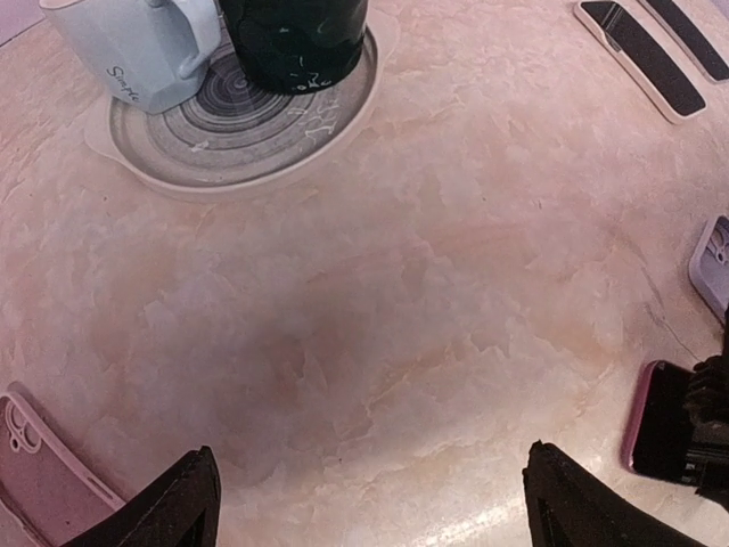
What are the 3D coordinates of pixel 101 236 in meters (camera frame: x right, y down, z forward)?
(-0.169, -0.024, 0.219)

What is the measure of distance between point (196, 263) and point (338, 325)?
8.9 centimetres

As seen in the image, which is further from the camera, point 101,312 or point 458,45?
point 458,45

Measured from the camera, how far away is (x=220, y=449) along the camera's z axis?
0.614ft

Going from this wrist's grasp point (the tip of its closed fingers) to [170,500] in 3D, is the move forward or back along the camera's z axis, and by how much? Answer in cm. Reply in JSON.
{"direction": "back", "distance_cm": 2.6}

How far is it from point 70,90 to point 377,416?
0.35m

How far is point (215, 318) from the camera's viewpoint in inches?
8.14

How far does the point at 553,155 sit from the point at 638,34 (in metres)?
0.21

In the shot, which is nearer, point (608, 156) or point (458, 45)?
point (608, 156)

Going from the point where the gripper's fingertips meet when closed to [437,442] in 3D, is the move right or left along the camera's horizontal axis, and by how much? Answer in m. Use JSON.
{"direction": "right", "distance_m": 0.036}

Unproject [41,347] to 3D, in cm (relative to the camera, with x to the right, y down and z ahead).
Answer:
(-20.8, 4.7, 19.7)

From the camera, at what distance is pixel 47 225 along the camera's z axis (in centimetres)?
22.1

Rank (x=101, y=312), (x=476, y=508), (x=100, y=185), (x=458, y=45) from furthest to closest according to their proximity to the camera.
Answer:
(x=458, y=45)
(x=100, y=185)
(x=101, y=312)
(x=476, y=508)

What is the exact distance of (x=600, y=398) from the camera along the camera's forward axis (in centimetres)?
19.8

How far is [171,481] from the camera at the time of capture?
7.4 centimetres

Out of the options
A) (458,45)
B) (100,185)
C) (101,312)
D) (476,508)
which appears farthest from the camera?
(458,45)

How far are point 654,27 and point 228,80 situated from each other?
0.44 meters

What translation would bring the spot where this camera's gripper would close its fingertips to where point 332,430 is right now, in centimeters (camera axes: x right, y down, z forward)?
(-1.8, 2.8, 9.8)

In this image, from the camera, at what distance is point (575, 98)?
0.852ft

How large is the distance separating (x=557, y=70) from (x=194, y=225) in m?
0.29

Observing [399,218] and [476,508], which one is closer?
[476,508]

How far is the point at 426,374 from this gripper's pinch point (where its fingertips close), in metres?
0.11

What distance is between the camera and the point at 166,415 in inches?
7.51

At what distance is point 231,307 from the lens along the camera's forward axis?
209 millimetres

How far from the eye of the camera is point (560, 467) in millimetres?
75

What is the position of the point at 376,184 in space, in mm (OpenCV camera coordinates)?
(6, -53, 232)

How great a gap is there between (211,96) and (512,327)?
237 mm
